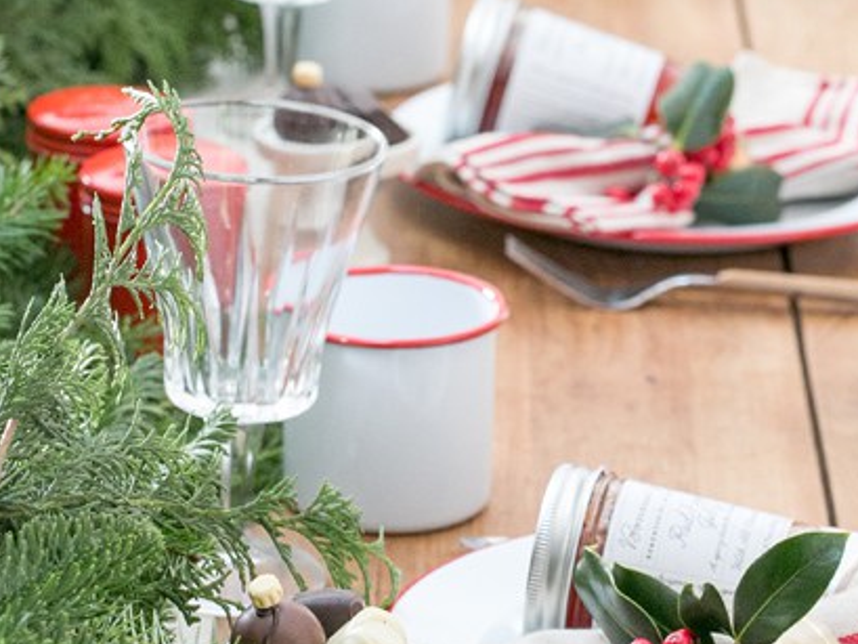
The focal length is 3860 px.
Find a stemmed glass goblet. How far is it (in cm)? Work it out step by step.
Pixel: (259, 254)
Endpoints: (225, 498), (280, 103)
Apparent size = sqrt((280 - 225)^2 + (498 - 103)^2) = 399 px
True size: about 14.5 cm
Depth = focal length * true size / apparent size = 3860 * 14.5 / 399 = 140.3 cm
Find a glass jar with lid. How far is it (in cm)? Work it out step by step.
Pixel: (636, 538)
Endpoints: (533, 548), (794, 523)
Apparent size = sqrt((794 - 533)^2 + (548 - 523)^2) = 262 px
True size: about 9.6 cm
Depth = focal length * true size / apparent size = 3860 * 9.6 / 262 = 141.4 cm
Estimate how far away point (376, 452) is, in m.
1.51
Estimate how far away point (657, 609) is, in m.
1.37
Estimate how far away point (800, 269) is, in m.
1.83
